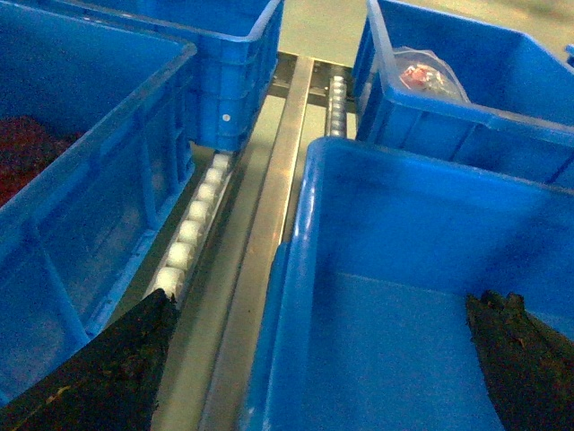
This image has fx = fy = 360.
1. Depth of pixel 75,157 from the viewer?
8.9 inches
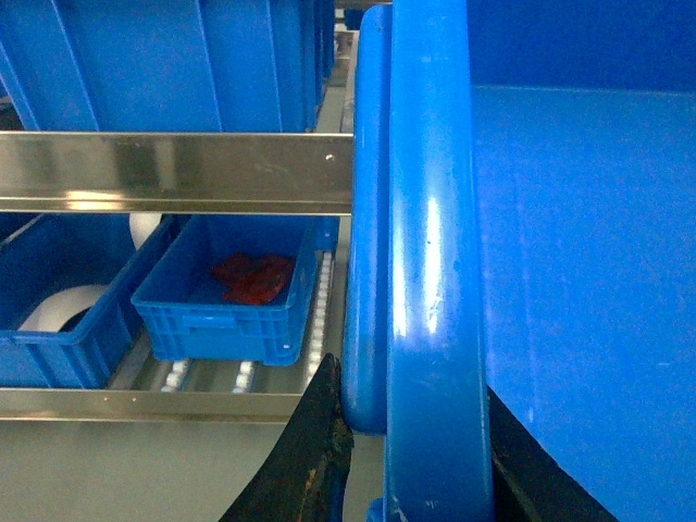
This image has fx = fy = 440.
2. Depth of pixel 218,111 from the viewer?
17.8 inches
